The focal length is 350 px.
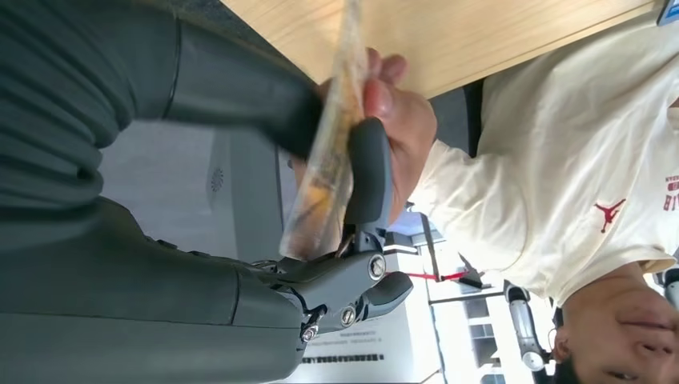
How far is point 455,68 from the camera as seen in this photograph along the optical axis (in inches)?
15.73

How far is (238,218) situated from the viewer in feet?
3.596

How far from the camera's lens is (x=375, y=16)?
31.1 centimetres

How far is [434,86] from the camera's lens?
0.425 metres

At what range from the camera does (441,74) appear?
40.7 cm

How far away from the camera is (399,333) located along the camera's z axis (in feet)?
14.447

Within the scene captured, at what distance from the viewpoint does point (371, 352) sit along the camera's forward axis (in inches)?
172.45
